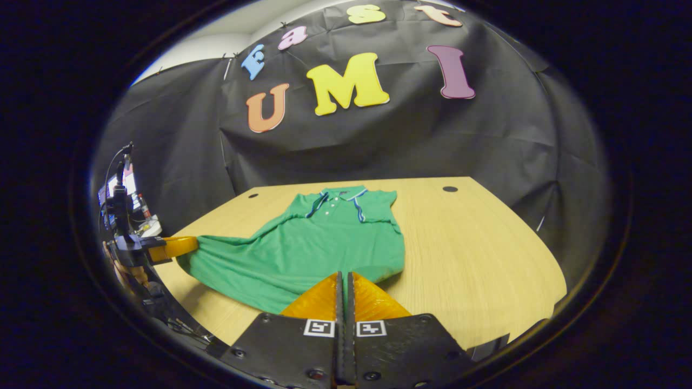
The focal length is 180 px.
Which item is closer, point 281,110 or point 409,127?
point 409,127

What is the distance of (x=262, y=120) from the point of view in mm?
769

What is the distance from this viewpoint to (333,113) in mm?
657

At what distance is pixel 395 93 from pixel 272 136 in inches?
25.09

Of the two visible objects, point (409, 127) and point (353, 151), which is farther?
point (353, 151)

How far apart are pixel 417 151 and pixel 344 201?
37.7 centimetres

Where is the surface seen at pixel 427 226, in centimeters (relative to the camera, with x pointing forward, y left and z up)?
(36.4, -18.4, -7.0)

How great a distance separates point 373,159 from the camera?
70.2 cm

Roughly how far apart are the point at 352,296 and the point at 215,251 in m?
0.368

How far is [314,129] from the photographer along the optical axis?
0.714 m

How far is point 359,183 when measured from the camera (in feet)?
2.293

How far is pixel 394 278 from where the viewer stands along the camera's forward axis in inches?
9.72

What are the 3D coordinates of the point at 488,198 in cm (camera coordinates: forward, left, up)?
(42.1, -45.4, 0.3)

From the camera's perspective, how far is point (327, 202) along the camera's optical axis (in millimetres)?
541

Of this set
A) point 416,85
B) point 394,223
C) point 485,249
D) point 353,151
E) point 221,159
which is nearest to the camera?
point 485,249

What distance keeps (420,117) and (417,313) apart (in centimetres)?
67.8

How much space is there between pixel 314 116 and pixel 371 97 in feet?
0.900

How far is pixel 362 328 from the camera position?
2.42 inches

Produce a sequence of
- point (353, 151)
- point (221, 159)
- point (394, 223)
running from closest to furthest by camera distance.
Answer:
point (394, 223) < point (353, 151) < point (221, 159)

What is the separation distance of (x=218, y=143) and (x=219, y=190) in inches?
14.25

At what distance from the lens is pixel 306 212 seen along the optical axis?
1.589ft

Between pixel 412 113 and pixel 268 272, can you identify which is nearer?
pixel 268 272

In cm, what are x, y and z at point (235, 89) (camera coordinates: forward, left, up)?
(72.0, 74.3, 82.2)
